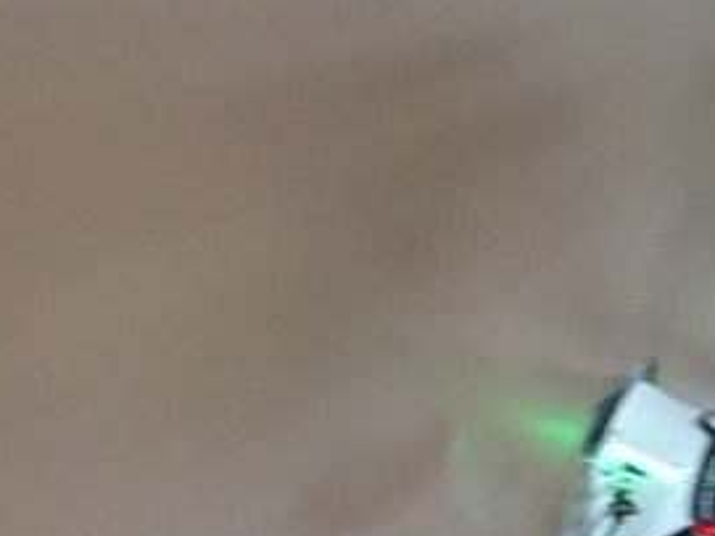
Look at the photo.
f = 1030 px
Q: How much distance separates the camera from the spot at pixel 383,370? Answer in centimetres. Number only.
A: 80.5
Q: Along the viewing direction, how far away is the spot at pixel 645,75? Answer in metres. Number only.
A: 1.085
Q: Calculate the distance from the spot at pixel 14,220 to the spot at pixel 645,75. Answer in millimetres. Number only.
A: 775
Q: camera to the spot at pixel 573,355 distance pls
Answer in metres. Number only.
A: 1.131
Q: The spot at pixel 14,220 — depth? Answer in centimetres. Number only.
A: 47.2
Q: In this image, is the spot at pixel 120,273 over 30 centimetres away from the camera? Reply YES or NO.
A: YES
